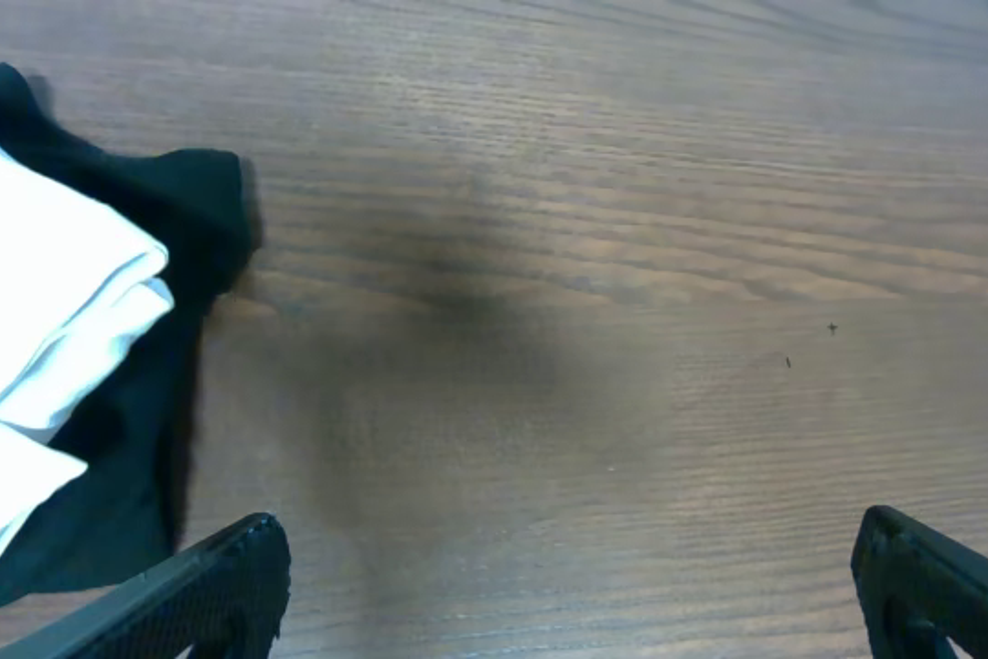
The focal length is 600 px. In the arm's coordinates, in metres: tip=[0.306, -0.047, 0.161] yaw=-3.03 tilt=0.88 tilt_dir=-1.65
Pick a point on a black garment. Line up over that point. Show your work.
Black garment: pixel (97, 533)
Where the gripper would land: (462, 564)
Gap right in the picture ≈ -0.124 m
Gap up in the picture ≈ 0.006 m
Picture right, in the arm's axes = (cos(yaw), sin(yaw)) = (cos(-3.03), sin(-3.03)) = (-0.994, -0.111)
Picture up, in the arm's axes = (-sin(yaw), cos(yaw)) = (0.111, -0.994)
Move = gap right × picture right + gap up × picture up = -0.124 × (-0.994, -0.111) + 0.006 × (0.111, -0.994) = (0.124, 0.008) m
Target = tip + move = (0.306, -0.047) + (0.124, 0.008) = (0.430, -0.039) m
Length of the move = √(0.124² + 0.008²) = 0.124 m
Lined up before the move (within 0.02 m)? 0.124 ≥ 0.02, so no
